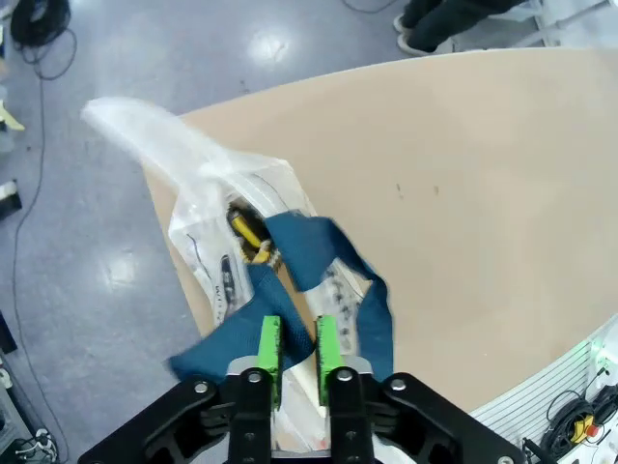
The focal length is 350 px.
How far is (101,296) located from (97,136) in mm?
653

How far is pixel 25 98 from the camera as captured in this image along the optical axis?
111.2cm

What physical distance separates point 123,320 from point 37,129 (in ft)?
3.032

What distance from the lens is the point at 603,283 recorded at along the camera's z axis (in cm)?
55.1

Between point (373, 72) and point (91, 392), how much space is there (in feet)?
5.551

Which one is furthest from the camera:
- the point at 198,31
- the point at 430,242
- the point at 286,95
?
the point at 198,31

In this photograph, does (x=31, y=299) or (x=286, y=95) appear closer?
(x=286, y=95)

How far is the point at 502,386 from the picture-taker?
53.9 cm

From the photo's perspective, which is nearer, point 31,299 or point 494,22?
point 31,299

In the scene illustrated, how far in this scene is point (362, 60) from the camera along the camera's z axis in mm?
1280

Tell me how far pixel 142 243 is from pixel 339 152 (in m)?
1.082

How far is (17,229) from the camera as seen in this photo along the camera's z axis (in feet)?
3.882

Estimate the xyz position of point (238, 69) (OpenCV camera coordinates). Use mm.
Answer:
(-274, -642, 1223)

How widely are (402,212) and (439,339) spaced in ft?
0.692

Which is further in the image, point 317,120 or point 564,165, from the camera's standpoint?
point 564,165

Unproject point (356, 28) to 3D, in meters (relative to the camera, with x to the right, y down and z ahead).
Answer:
(0.195, -0.854, 1.258)

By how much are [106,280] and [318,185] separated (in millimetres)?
1194

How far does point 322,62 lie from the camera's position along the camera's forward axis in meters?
1.261

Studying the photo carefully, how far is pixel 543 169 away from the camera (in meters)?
0.495

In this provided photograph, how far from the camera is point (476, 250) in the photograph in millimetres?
493

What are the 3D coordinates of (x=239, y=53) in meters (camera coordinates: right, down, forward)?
(-0.269, -0.708, 1.216)

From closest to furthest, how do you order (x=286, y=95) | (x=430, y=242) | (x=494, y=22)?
(x=286, y=95) → (x=430, y=242) → (x=494, y=22)

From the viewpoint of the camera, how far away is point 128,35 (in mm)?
1147
